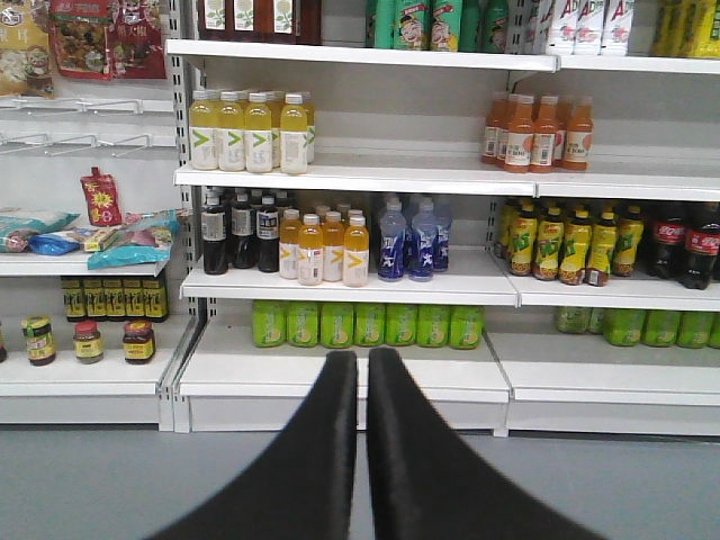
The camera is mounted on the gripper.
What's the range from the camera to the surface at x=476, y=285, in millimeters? 1394 mm.
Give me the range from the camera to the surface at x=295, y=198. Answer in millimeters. 1645 mm.
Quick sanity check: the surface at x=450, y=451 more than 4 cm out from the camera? Yes.
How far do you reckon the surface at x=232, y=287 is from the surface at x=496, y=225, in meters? 0.764 m.
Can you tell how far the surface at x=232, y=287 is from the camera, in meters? 1.507 m.
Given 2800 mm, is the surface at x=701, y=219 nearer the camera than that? Yes.
